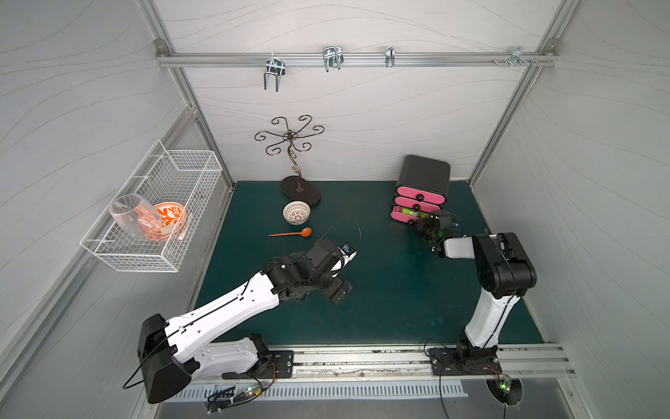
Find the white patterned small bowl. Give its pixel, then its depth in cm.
(296, 213), 110.4 cm
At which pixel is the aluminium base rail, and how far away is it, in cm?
(364, 362), 76.8 cm
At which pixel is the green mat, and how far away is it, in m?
(397, 298), 0.892 m
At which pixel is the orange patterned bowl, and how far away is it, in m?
(174, 216), 0.686 m
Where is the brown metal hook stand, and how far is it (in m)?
(294, 188), 1.194 m
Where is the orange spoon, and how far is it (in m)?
(306, 232), 1.045 m
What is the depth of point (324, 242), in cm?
56.6
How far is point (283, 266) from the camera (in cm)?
51.9
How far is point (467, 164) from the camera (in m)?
1.21
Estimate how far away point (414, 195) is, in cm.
99.6
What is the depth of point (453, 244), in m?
0.72
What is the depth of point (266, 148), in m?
0.89
